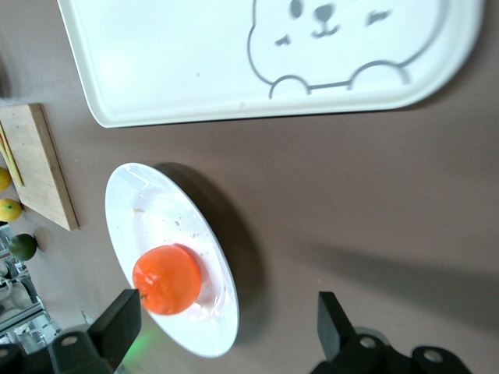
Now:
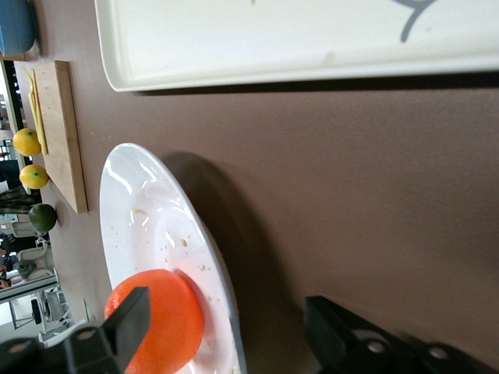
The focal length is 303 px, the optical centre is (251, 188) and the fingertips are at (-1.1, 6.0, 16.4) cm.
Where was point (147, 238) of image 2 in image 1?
[147, 229]
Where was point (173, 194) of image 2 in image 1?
[165, 191]
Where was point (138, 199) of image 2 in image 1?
[136, 202]
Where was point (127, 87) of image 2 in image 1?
[114, 124]
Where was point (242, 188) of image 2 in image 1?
[211, 179]
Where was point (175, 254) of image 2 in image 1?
[170, 233]
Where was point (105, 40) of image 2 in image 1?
[88, 89]
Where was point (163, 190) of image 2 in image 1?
[157, 190]
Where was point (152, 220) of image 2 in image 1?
[149, 215]
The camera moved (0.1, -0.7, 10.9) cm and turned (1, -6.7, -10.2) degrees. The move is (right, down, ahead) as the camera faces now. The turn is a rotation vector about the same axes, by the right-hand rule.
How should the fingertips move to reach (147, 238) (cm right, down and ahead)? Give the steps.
Same point in image 1: (147, 229)
Lens distortion: small
With the camera's turn undone = (147, 229) rotated by (-1, 6.7, 10.2) degrees = (179, 218)
Parallax in x = 179 - 147 = 32 px
Pixels from centre = 179 - 251 = -72 px
Depth = (focal length * move right - pixels from centre * move ahead) / parallax = (303 * 0.1 - (-72) * 10.9) / 32 = (30.3 - (-784.8)) / 32 = 815.1 / 32 = 25.5 cm
Right of the camera = (x - centre x) * depth / focal length = (147 - 251) * 25.5 / 303 = -8.8 cm
Down from the camera = (y - centre y) * depth / focal length = (238 - 188) * 25.5 / 303 = 4.2 cm
From the fingertips = (right, down, depth) - fingertips = (-8.8, 4.2, 25.5) - (-1.1, 6.0, 16.4) = (-7.7, -1.8, 9.1) cm
Would the fingertips close on that exact spot? no
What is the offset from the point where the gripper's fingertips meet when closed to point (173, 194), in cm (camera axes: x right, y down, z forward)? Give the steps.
Same point in image 1: (165, 191)
Lens distortion: small
With the camera's turn undone = (165, 191) rotated by (-1, 6.7, 10.2) degrees = (202, 184)
Parallax in x = 202 - 173 = 29 px
Pixels from centre = 202 - 251 = -49 px
Depth = (focal length * move right - pixels from centre * move ahead) / parallax = (303 * 0.1 - (-49) * 10.9) / 29 = (30.3 - (-534.1)) / 29 = 564.4 / 29 = 19.5 cm
Right of the camera = (x - centre x) * depth / focal length = (173 - 251) * 19.5 / 303 = -5.0 cm
Down from the camera = (y - centre y) * depth / focal length = (194 - 188) * 19.5 / 303 = 0.4 cm
From the fingertips = (right, down, depth) - fingertips = (-5.0, 0.4, 19.5) - (-1.1, 6.0, 16.4) = (-3.9, -5.6, 3.1) cm
Would the fingertips close on that exact spot? no
